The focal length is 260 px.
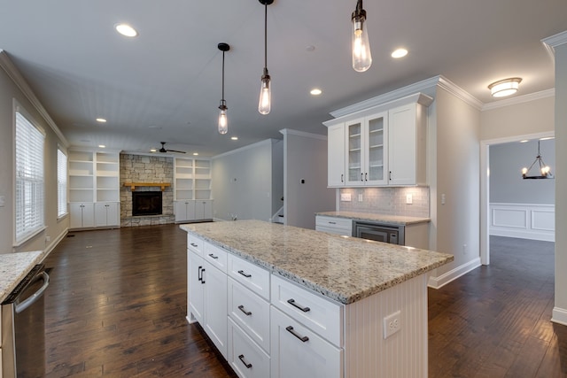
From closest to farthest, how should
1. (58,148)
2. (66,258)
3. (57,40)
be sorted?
(57,40), (66,258), (58,148)

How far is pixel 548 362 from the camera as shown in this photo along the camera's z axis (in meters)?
1.87

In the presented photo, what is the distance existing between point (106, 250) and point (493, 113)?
24.6 feet

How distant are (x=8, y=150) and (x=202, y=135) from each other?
3785 mm

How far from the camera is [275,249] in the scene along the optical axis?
1600mm

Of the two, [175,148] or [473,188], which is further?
[175,148]

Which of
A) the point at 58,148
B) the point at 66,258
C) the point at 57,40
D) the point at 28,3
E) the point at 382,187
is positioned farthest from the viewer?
the point at 58,148

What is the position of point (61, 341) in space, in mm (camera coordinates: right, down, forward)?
(-1821, 1250, 2123)

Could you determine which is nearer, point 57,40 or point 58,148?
point 57,40

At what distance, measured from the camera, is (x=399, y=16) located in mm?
2047

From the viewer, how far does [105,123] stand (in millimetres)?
5312

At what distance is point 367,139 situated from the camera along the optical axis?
376 centimetres

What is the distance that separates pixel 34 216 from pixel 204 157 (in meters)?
6.49

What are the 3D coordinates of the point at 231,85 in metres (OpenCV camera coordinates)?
(-0.69, -1.38, 3.43)

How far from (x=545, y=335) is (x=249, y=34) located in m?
3.64

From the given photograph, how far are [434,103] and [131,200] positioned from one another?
948 centimetres

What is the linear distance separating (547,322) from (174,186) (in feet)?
32.8

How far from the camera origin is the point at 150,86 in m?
3.45

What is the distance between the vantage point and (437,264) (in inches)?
50.4

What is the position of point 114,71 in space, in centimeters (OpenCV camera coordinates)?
(-196, -137, 300)

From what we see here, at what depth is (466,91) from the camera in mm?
3607

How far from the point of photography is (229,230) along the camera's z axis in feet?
7.62

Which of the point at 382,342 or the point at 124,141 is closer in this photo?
the point at 382,342
